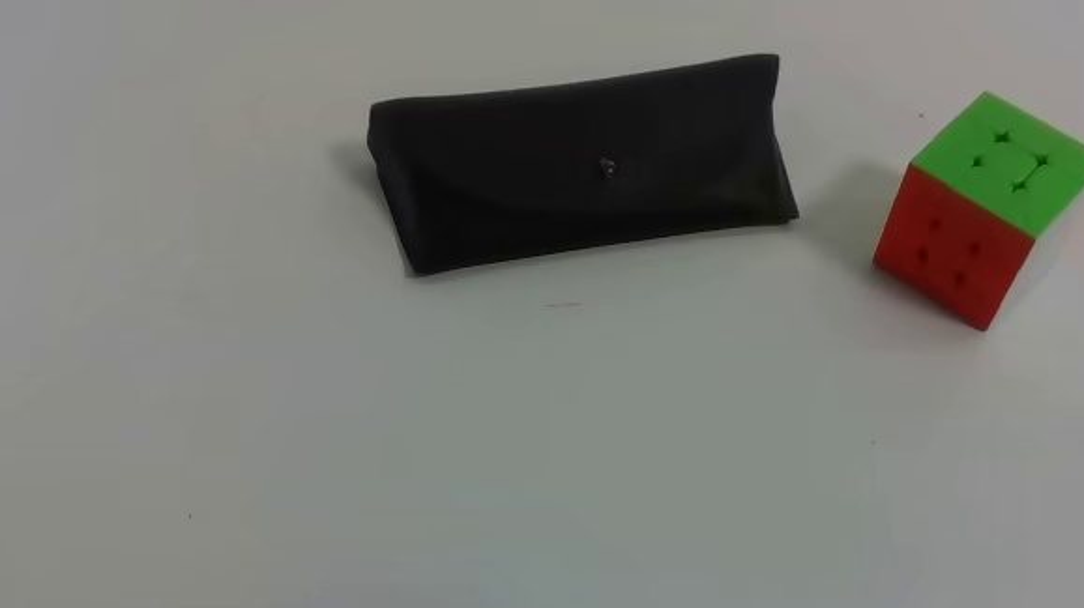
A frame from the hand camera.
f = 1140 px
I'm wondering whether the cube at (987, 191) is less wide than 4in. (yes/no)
Yes
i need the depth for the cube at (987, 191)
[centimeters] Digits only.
40.6
